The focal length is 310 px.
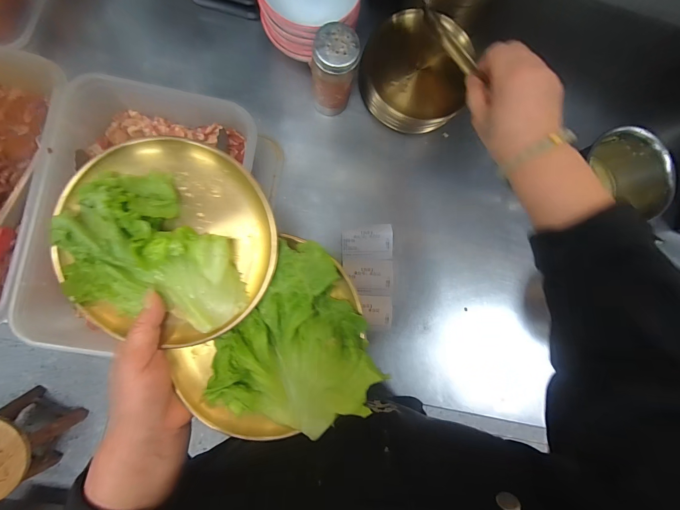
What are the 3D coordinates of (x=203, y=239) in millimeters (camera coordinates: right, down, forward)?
(-101, -12, 228)

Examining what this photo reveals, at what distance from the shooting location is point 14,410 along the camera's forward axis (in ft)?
3.502

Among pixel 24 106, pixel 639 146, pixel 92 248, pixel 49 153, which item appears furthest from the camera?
pixel 639 146

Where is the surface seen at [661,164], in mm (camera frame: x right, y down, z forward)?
(470, -132, 452)

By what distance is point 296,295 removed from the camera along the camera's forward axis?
26.2 centimetres

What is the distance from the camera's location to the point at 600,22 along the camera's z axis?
1.772 feet

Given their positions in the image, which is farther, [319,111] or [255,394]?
[319,111]

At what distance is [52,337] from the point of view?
0.339 m

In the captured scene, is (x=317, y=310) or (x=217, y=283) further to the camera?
(x=317, y=310)

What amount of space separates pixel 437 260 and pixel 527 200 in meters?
0.221

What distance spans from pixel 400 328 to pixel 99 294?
14.94 inches

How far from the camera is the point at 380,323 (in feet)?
1.530

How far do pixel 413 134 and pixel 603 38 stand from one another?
1.311ft

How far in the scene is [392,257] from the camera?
0.481 metres

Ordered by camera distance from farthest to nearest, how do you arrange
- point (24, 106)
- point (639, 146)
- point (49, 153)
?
point (639, 146), point (24, 106), point (49, 153)

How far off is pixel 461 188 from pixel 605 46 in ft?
1.281

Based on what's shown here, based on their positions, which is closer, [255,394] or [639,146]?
[255,394]

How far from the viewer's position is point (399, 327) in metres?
0.480

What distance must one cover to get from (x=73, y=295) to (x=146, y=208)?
0.278ft

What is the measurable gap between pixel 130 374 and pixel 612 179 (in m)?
0.707

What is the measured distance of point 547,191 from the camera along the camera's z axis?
0.893 feet

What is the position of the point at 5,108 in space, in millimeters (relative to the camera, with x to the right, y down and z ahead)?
(-433, -190, 400)

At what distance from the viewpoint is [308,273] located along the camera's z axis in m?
0.261
